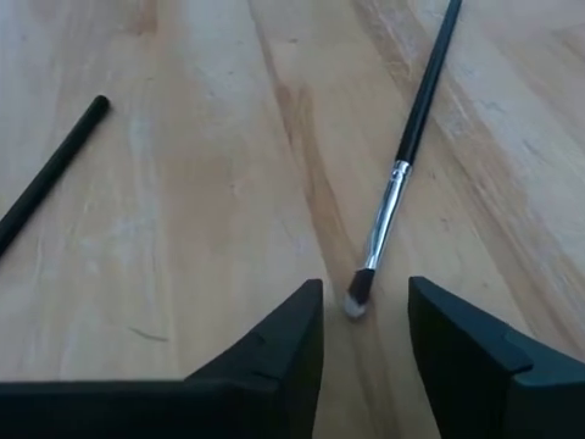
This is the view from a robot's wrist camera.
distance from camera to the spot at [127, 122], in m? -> 0.168 m
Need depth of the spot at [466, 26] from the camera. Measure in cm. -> 16.4 cm
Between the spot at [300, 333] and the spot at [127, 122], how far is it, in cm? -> 13.3 cm
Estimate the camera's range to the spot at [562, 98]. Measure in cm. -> 13.5 cm
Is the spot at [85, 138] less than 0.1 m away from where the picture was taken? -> no
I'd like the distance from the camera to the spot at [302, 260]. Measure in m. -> 0.121 m
